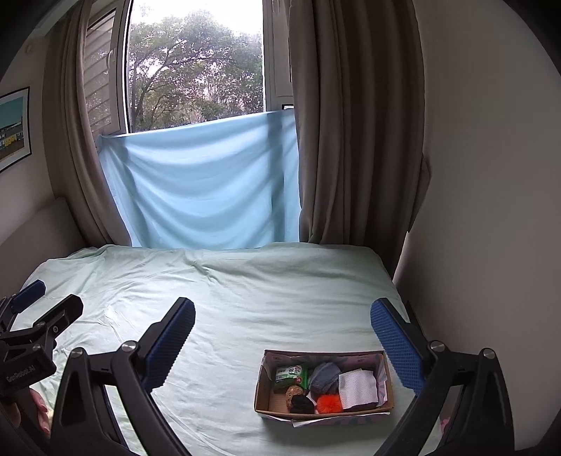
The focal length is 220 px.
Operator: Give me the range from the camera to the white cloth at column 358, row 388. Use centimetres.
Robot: Around 39.5 centimetres.
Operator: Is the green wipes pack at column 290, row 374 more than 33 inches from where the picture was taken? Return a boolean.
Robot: False
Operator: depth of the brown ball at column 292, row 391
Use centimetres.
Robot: Around 41.8 centimetres.
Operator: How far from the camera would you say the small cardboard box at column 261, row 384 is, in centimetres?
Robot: Around 41.0 centimetres.
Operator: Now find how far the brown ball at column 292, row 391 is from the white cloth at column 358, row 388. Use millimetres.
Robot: Around 160 millimetres.
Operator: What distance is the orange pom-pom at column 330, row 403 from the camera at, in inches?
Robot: Around 14.8 inches.
